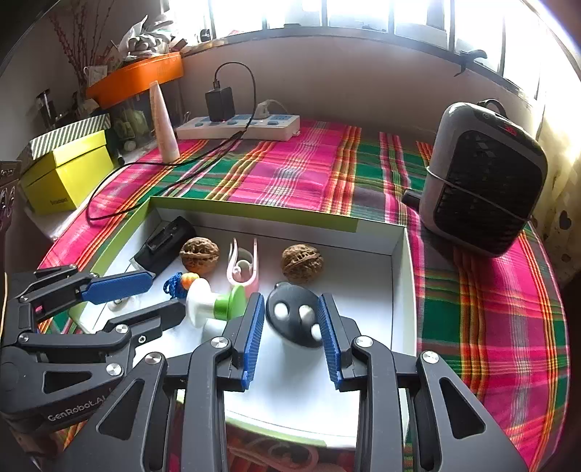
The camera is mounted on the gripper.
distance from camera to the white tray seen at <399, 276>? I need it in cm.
14.4 cm
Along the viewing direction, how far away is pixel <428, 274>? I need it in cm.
16.1 cm
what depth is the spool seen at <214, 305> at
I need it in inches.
5.0 in
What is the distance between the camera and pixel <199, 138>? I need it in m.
0.383 m
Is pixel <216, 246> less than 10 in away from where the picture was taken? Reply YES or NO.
YES
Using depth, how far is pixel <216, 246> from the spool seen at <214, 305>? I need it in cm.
5.5 cm
